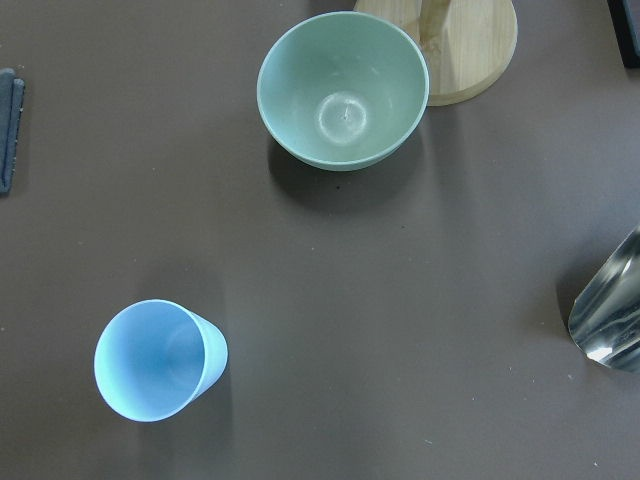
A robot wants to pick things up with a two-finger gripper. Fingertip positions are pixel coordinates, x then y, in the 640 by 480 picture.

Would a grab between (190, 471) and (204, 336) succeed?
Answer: No

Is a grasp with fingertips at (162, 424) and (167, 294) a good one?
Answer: Yes

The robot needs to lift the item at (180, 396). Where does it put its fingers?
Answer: [[166, 425], [168, 294]]

